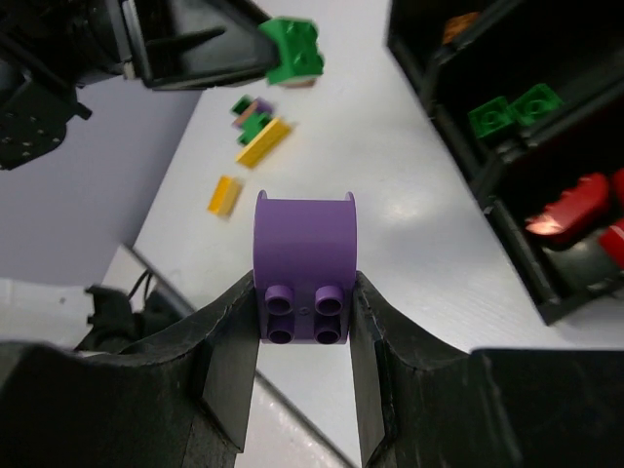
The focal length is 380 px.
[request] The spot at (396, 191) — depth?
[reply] Its depth is about 432 millimetres.
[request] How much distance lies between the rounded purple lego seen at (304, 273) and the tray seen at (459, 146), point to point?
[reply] ~285 millimetres
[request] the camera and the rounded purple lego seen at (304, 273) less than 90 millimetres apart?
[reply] no
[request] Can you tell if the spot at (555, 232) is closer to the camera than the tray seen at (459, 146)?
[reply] yes
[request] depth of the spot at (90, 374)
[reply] Maybe 42 millimetres.
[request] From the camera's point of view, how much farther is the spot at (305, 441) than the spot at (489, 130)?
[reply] Looks like 59 millimetres.
